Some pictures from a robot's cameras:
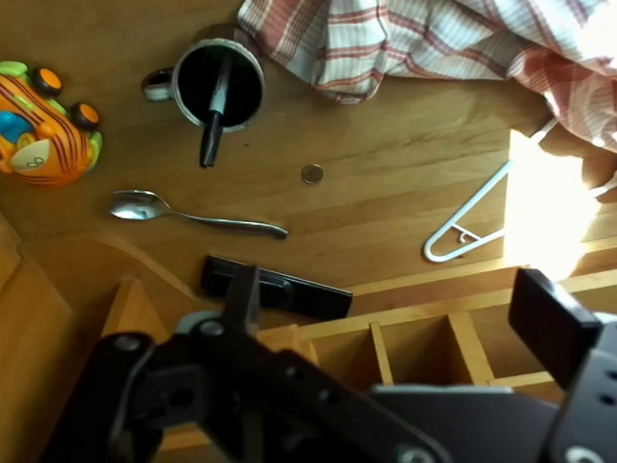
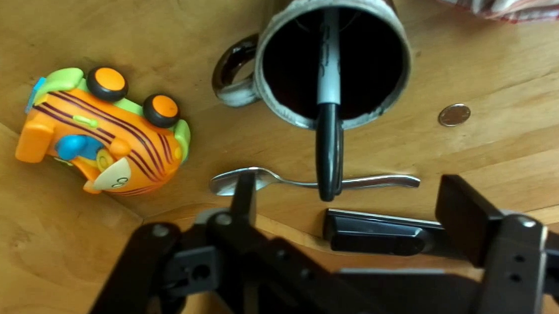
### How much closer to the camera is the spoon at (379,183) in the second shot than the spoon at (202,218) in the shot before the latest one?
179 millimeters

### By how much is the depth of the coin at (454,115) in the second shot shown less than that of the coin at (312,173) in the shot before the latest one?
224 millimeters

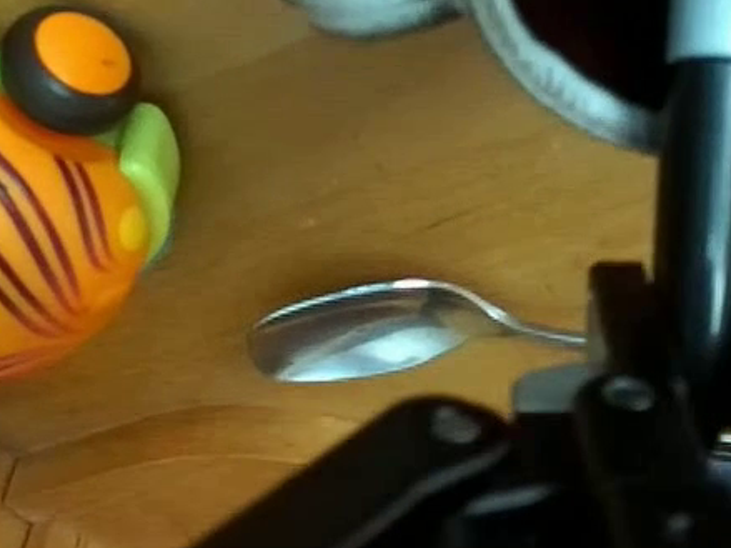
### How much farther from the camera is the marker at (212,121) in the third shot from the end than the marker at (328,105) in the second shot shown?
197 millimeters

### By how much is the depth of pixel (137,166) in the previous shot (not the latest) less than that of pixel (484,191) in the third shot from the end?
280 millimeters

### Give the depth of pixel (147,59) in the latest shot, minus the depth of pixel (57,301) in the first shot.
-308 millimeters

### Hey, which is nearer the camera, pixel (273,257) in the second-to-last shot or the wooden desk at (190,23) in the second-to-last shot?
pixel (273,257) in the second-to-last shot

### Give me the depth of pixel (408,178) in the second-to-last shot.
365 millimeters

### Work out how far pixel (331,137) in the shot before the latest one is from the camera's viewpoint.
187 millimeters

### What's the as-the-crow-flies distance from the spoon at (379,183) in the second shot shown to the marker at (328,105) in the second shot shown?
203 millimeters

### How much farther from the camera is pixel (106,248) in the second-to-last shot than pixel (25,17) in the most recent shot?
129 millimeters

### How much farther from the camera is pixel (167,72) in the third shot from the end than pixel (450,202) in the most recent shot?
112 millimeters

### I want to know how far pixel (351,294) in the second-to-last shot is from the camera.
78 millimeters

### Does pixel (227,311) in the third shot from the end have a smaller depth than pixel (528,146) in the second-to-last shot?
yes

